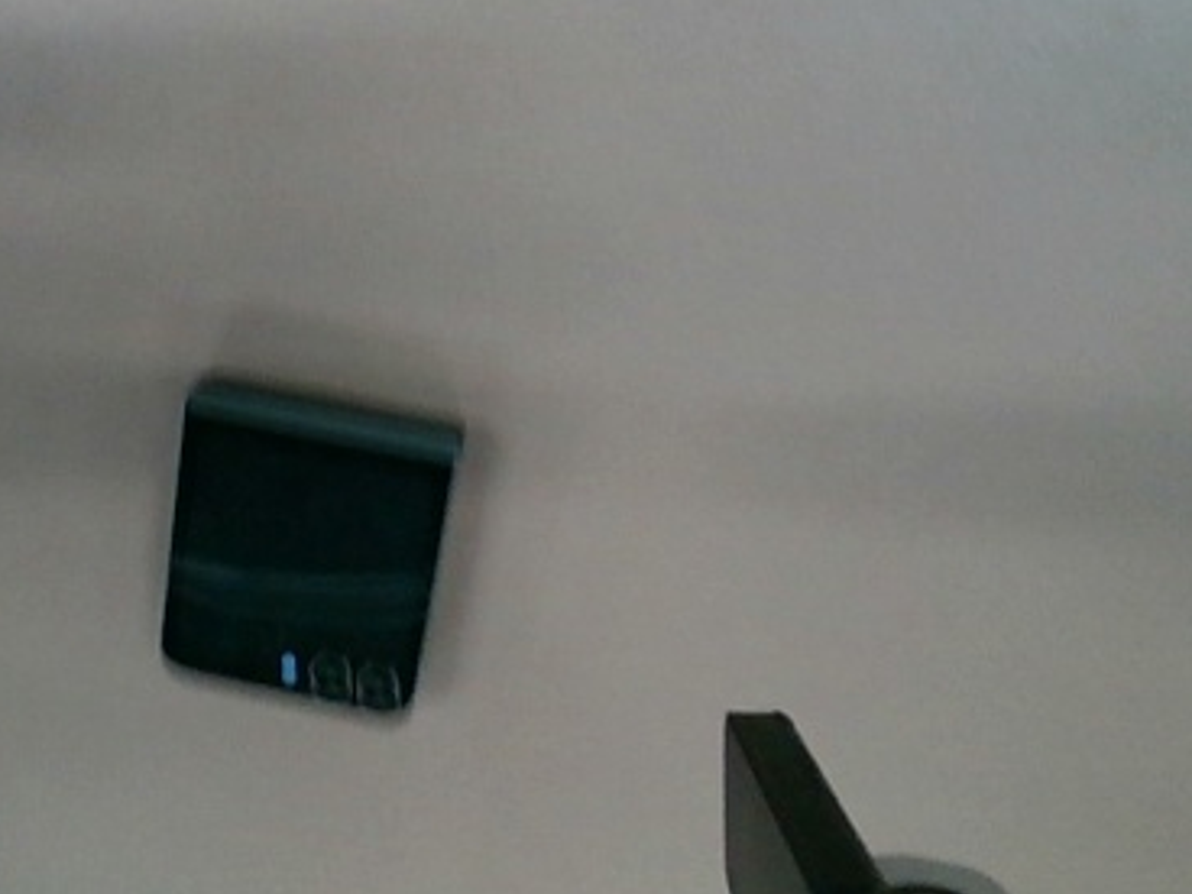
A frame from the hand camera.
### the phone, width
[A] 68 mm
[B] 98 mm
[A]

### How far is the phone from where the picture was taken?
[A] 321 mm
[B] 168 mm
[A]

